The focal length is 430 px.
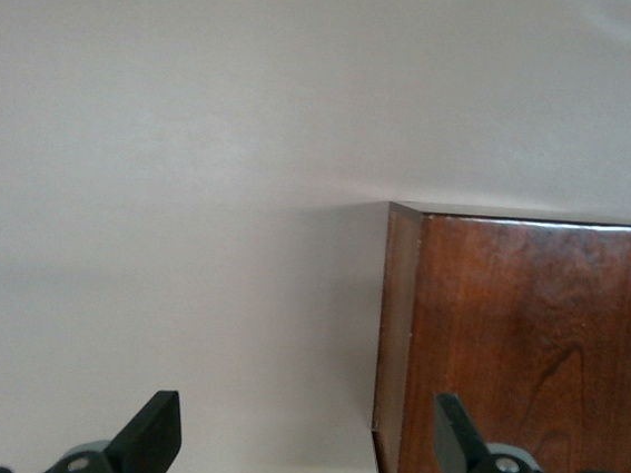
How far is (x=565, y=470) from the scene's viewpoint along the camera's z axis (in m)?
0.404

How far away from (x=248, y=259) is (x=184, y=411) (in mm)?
249

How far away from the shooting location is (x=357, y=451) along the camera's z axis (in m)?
0.634

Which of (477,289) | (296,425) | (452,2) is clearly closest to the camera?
(477,289)

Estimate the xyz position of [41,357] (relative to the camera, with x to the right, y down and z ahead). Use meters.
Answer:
(-0.396, 0.176, 0.630)

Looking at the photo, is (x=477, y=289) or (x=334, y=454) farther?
(x=334, y=454)

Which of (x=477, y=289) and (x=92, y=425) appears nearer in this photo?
(x=477, y=289)

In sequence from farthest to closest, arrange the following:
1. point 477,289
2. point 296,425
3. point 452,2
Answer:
point 296,425, point 452,2, point 477,289

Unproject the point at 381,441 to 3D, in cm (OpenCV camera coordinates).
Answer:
(8.3, 25.8, 53.0)

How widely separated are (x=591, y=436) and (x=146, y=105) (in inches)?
25.19

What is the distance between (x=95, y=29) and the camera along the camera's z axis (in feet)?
1.873

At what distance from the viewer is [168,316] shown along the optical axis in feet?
2.023

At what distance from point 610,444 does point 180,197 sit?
0.571 metres

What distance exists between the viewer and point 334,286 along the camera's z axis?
0.603 meters

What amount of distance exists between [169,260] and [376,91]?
0.363m

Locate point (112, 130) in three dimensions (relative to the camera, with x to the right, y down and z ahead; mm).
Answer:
(-268, -140, 587)

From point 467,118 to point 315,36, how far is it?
0.742 ft

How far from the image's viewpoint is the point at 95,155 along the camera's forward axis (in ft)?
1.940

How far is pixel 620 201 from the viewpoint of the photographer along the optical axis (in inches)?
22.76

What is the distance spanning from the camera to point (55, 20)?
571mm

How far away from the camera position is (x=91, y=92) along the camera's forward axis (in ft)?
1.908

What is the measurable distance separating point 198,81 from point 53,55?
0.618 feet

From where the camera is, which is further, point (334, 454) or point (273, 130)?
point (334, 454)
